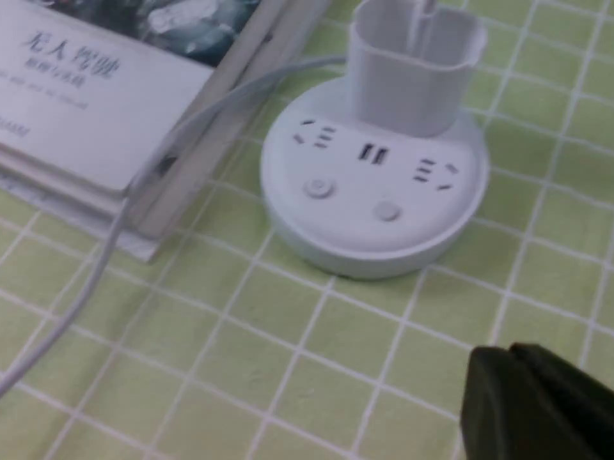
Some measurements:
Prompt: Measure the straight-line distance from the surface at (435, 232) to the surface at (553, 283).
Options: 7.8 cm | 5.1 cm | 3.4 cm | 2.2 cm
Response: 7.8 cm

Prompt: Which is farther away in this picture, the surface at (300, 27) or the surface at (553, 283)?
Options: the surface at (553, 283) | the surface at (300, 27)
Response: the surface at (300, 27)

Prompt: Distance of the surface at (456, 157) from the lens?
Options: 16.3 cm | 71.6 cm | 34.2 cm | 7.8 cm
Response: 34.2 cm

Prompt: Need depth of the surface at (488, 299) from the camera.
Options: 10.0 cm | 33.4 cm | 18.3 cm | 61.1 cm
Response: 33.4 cm

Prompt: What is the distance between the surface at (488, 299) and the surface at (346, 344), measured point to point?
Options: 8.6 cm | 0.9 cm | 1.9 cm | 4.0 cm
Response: 8.6 cm

